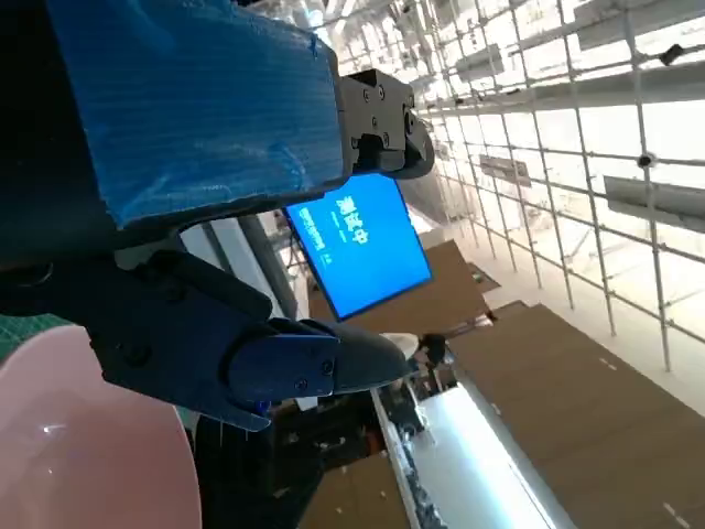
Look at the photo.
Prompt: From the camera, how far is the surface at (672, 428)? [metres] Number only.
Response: 2.236

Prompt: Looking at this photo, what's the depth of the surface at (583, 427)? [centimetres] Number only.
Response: 238.6

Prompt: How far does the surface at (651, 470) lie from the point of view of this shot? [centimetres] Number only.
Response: 209.0

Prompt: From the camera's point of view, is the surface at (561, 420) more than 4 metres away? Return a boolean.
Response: False

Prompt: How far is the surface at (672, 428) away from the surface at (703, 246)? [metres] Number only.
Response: 1.146

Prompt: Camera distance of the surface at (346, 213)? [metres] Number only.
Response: 1.307

